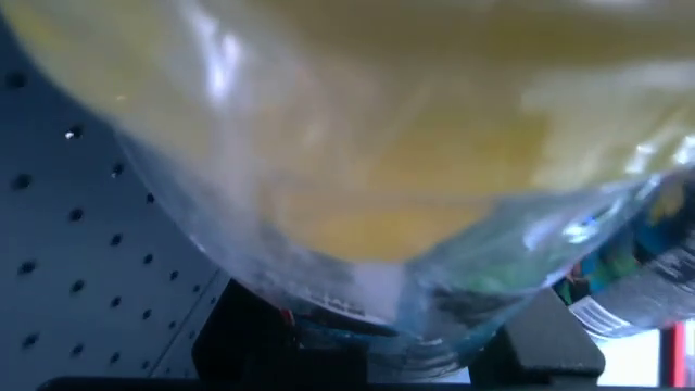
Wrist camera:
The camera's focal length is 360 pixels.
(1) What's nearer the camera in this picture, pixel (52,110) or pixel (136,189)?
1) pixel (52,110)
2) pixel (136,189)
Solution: 1
